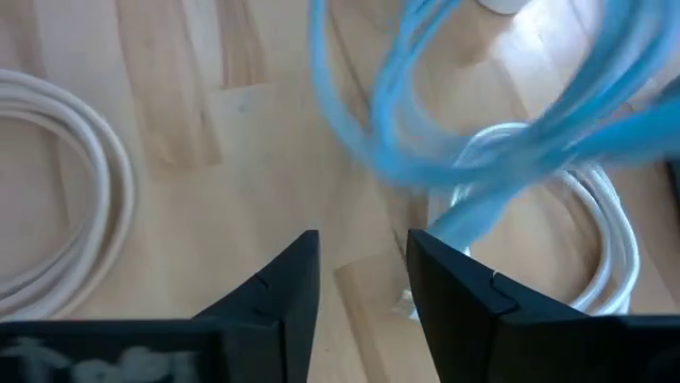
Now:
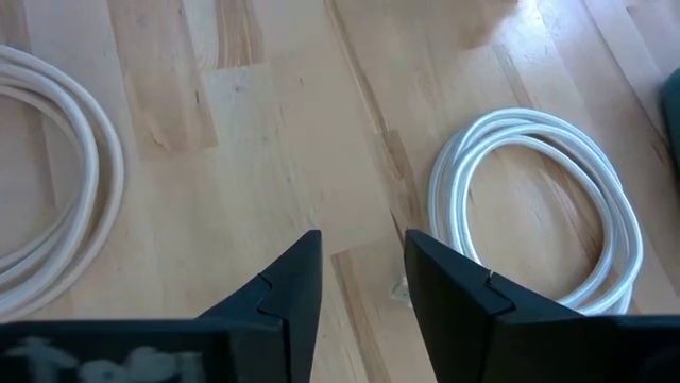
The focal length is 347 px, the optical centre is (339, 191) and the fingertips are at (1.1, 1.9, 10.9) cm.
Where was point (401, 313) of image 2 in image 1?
[403, 324]
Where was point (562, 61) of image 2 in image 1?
[558, 75]
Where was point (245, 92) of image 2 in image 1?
[248, 111]
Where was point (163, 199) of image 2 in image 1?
[171, 216]
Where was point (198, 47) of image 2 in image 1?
[203, 68]
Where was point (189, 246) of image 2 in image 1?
[196, 261]
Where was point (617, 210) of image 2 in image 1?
[615, 223]
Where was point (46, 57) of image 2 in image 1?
[61, 83]
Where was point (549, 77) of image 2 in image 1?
[546, 91]
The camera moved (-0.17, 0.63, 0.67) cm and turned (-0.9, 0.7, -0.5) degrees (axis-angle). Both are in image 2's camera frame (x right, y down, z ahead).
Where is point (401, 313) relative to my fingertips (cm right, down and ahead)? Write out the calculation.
Match in image 1: (403, 324)
Lens distortion: small
Without the rotation = (403, 324) rotated by (0.9, -0.7, 0.5) degrees = (397, 318)
Disparity in y = 318 − 313 = 5 px, too small to triangulate
Depth by eye ≈ 19.7 cm
Right of the camera = (x − centre x) × depth / focal length = (401 − 339) × 19.7 / 347 = 3.5 cm
Down from the camera = (y − centre y) × depth / focal length = (313 − 191) × 19.7 / 347 = 6.9 cm
Offset = (right, down, depth) − fingertips = (3.5, 6.9, 19.7) − (1.1, 1.9, 10.9) = (2.4, 5.0, 8.8) cm
Between the fingers? no
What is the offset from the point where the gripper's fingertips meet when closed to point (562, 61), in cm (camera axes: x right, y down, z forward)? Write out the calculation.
Match in image 1: (558, 75)
Lens distortion: small
Without the rotation = (558, 75) rotated by (0.9, -0.7, 0.5) degrees = (554, 72)
Disparity in y = 72 − 61 = 11 px
Pixels from centre = 72 − 191 = -119 px
Depth = (focal length × move down − pixels from centre × move ahead) / disparity = (347 × 0.63 − (-119) × 0.67) / 11 = (218.61 − (-79.73)) / 11 = 298.34 / 11 = 27.1 cm
Right of the camera ≈ 17.6 cm
Down from the camera ≈ -10.3 cm
Offset = (right, down, depth) − fingertips = (17.6, -10.3, 27.1) − (1.1, 1.9, 10.9) = (16.5, -12.2, 16.2) cm
Between the fingers? no
